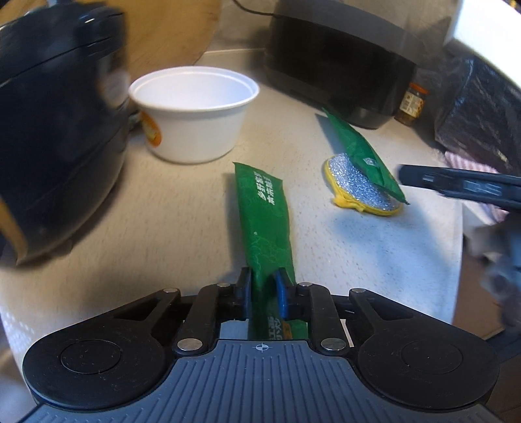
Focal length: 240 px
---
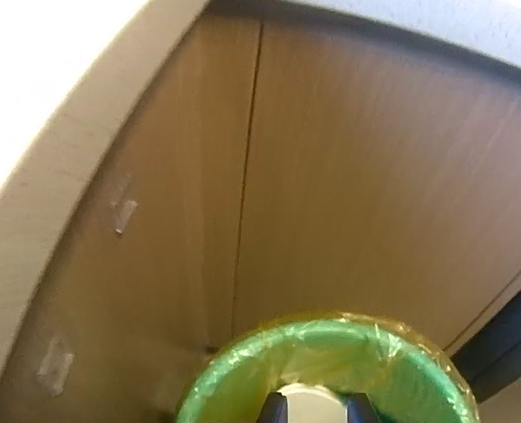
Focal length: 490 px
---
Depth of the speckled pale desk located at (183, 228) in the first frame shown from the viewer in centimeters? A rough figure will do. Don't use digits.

Twenty centimetres

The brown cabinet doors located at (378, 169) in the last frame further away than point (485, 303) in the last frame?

No

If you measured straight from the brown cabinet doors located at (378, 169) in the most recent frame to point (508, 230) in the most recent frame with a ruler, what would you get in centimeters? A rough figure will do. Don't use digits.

Seventeen centimetres

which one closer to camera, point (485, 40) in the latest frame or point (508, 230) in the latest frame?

Point (485, 40) in the latest frame

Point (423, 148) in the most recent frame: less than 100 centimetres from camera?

Yes

